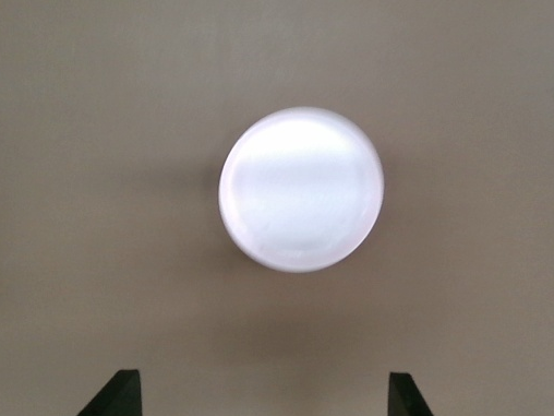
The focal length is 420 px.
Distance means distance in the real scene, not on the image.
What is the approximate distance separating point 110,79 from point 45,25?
0.078m

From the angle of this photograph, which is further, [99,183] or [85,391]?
[85,391]

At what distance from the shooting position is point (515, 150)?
495 millimetres

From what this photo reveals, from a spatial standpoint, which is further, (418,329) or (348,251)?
(418,329)

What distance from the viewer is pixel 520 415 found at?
584 millimetres

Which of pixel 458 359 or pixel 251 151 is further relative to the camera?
pixel 458 359

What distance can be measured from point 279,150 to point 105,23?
0.724 ft

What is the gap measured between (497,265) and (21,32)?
607 mm

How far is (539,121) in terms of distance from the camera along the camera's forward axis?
488 mm

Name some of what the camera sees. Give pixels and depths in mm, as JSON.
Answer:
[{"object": "pink plate", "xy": [301, 189], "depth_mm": 495}]

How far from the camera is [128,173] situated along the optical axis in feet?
1.590

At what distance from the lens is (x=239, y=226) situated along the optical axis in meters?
0.495

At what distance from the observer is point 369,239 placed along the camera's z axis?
514 mm

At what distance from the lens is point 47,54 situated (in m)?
0.452

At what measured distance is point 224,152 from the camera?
0.483m

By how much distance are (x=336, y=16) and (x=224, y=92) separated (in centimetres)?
14.4

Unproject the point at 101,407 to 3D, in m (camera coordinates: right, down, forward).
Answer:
(-0.051, 0.058, 0.122)

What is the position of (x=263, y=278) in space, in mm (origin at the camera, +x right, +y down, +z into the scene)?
(-17, 88, 521)
